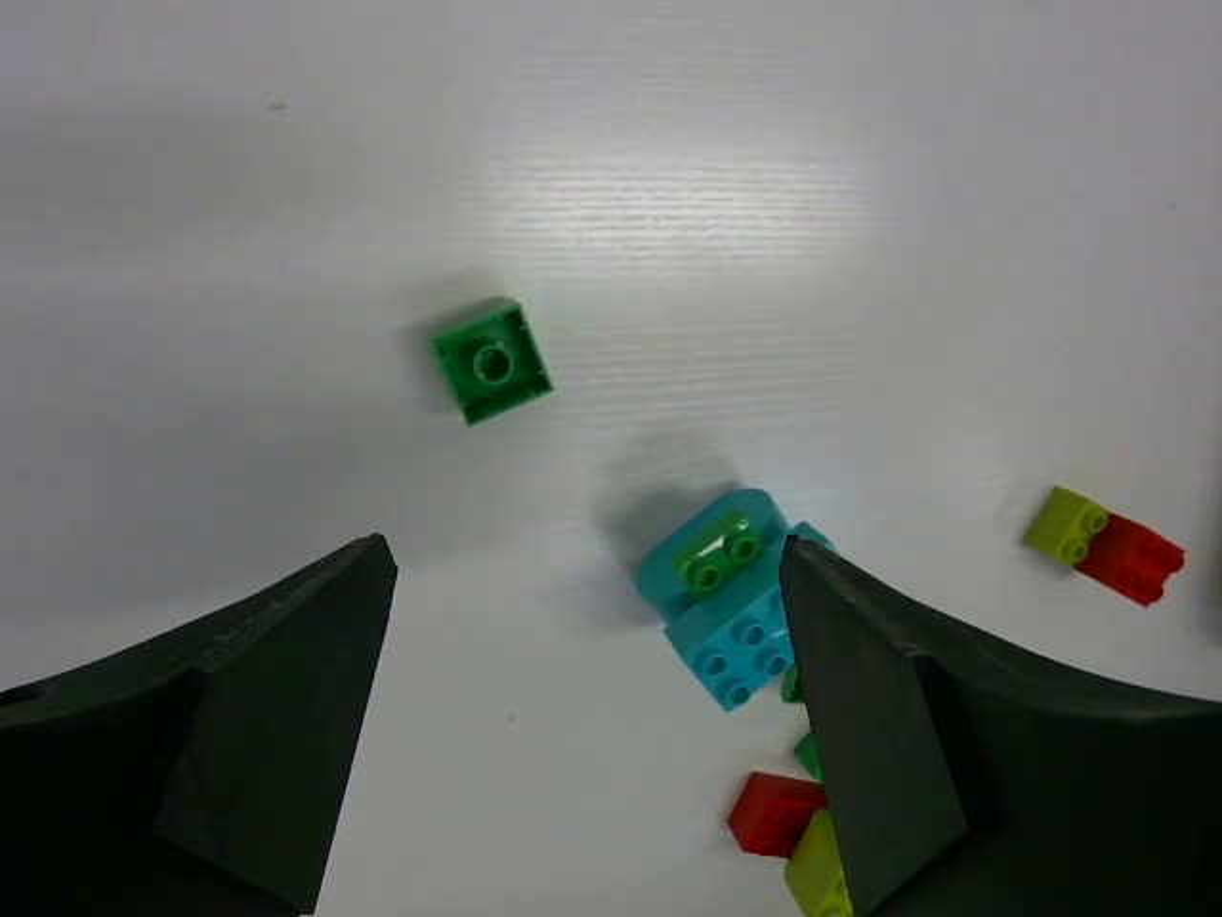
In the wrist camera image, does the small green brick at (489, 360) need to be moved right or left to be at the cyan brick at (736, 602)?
right
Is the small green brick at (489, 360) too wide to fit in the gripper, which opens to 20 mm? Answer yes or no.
yes
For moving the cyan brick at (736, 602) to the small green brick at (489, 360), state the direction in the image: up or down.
up
